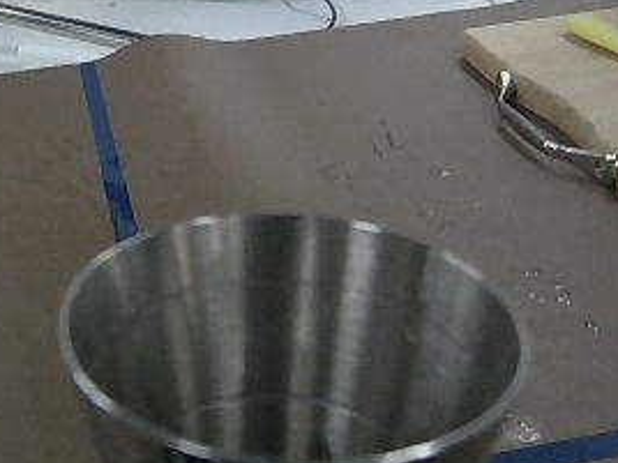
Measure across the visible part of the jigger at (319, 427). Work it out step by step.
Physical span ~ 6.9 cm
Endpoints: (91, 427), (496, 427)
Span in the image = 496 - 91 = 405 px
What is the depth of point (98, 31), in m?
0.94
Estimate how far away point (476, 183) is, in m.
0.48
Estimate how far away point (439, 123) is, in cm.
54.1
